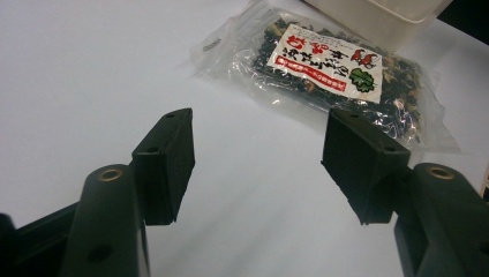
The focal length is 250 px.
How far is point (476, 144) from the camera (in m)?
0.28
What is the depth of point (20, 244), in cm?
6.0
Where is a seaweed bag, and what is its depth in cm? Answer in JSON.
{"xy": [284, 54], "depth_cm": 27.6}
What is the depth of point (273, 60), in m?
0.27
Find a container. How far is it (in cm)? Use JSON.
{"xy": [385, 21], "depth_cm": 32.6}
